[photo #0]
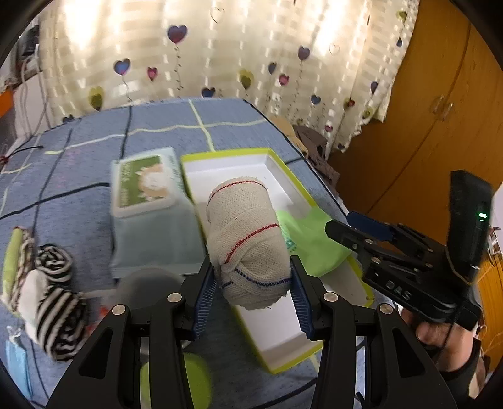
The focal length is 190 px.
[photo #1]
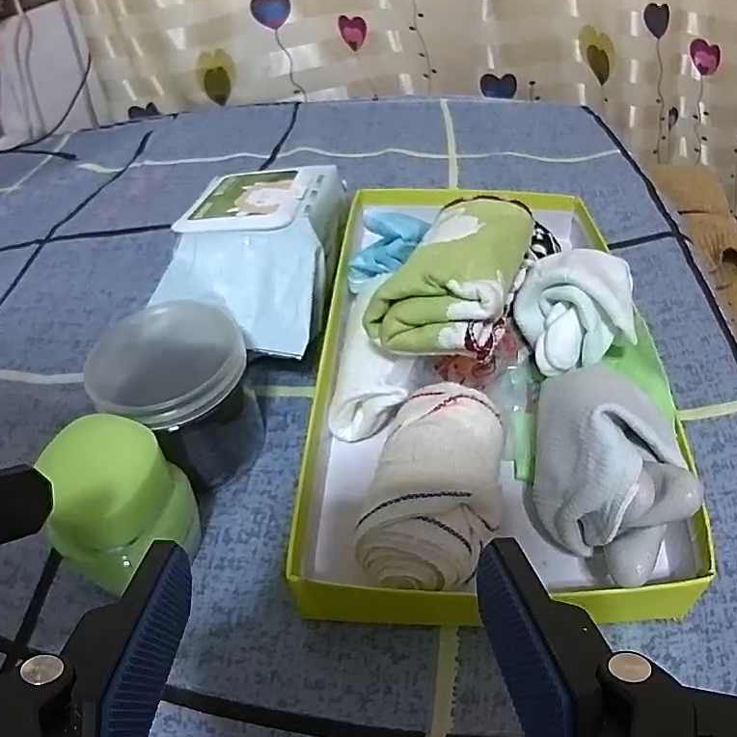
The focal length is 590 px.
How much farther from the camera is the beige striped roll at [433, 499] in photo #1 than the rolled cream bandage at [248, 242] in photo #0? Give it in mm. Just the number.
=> 90
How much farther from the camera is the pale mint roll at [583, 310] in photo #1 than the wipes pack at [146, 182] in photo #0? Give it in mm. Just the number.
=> 80
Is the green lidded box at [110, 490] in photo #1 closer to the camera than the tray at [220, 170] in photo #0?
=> Yep.
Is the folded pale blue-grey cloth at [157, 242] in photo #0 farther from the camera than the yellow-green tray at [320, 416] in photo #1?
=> Nope.
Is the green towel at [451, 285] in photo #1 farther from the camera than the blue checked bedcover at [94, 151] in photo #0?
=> Nope.
